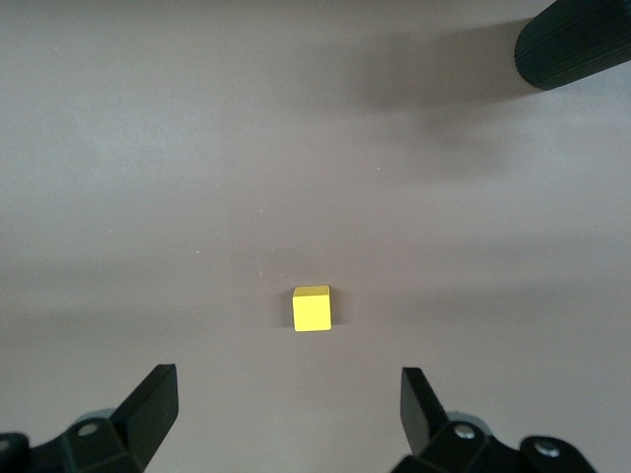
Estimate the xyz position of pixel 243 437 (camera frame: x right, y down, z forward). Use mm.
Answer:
(-119, 315, 600)

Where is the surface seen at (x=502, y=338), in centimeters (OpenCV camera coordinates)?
(27.2, 14.9, 56.0)

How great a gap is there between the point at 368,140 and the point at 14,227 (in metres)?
0.53

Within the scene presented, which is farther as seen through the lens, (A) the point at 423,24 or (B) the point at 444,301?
(B) the point at 444,301

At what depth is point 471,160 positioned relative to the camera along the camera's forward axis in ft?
1.70

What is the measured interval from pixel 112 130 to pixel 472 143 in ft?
1.62

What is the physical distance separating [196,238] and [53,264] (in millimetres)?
221

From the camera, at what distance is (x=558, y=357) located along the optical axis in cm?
56.2

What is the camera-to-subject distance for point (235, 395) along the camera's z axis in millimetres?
588

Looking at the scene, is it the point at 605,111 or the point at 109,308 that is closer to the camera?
the point at 605,111

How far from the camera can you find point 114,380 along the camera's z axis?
589 millimetres

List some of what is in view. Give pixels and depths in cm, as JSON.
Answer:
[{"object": "yellow block", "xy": [312, 308], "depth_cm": 50.3}]

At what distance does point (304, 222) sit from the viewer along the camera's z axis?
540 millimetres

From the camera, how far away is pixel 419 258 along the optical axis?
21.42 inches

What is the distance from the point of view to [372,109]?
512 mm

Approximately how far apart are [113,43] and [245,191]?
0.862ft

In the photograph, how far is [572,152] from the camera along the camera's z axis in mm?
513
